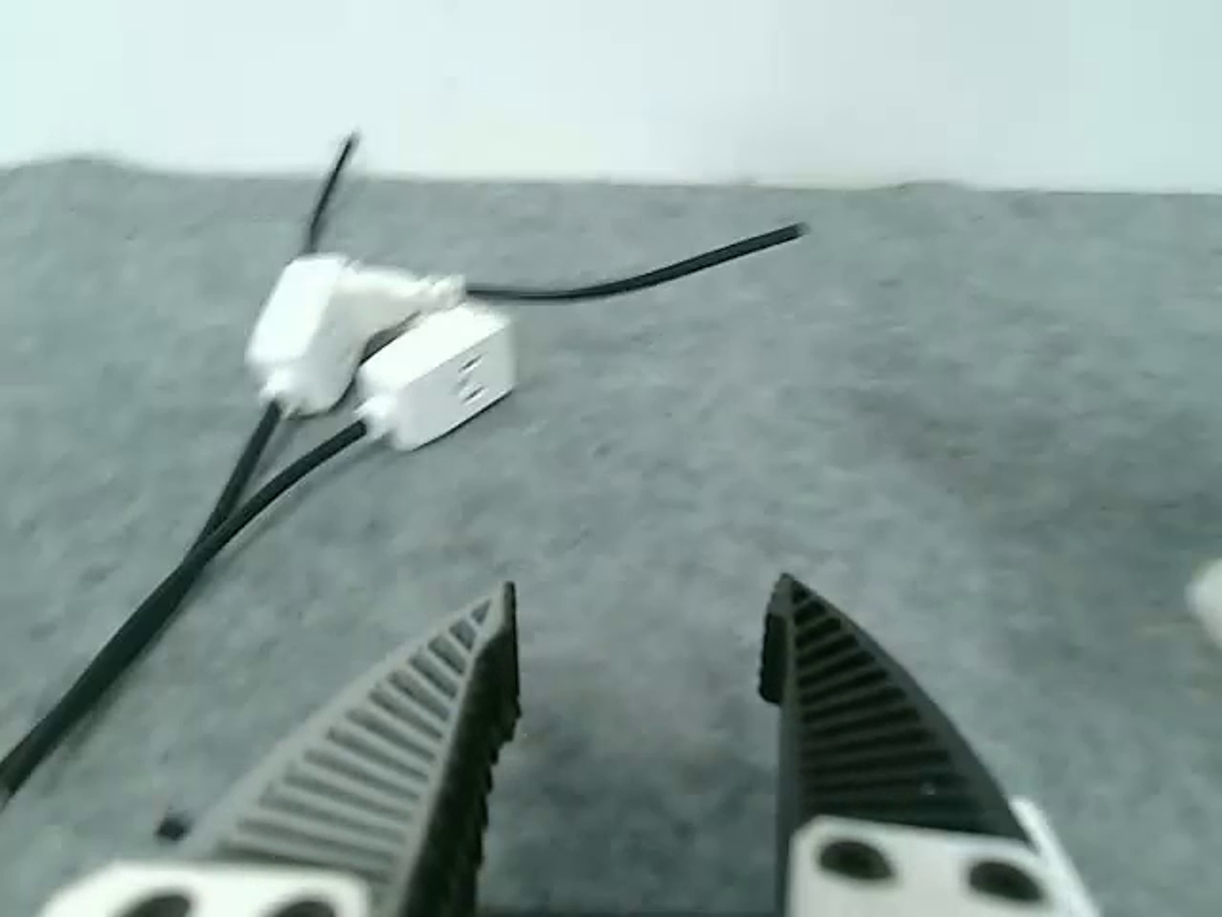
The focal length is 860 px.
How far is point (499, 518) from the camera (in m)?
0.256
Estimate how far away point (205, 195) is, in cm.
37.3
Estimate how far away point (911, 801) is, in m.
0.083
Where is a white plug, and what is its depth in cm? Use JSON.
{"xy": [447, 367], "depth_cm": 26.6}
